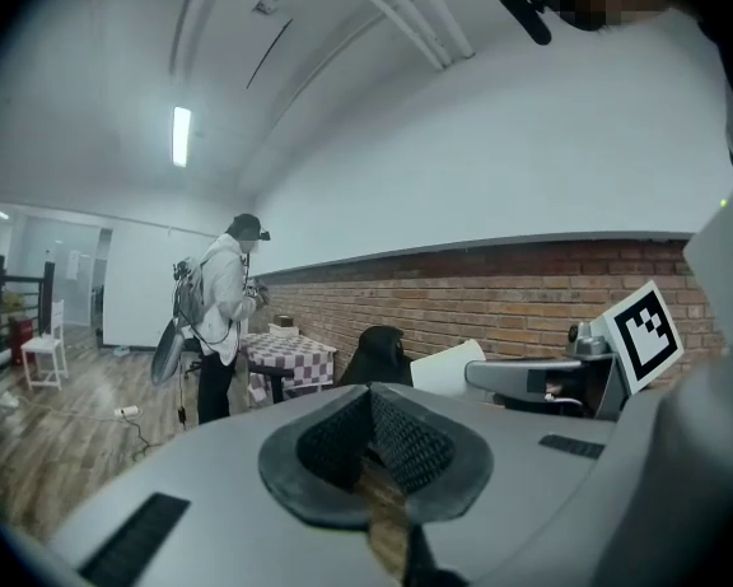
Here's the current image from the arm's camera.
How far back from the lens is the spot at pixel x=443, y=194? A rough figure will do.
845 mm
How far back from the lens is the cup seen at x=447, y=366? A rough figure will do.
191 mm
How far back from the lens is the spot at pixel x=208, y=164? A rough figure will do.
2296 mm
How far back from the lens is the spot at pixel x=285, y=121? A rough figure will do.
1685 mm
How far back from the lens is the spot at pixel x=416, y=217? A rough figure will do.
942 mm
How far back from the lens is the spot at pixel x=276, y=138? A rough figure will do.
1931 mm
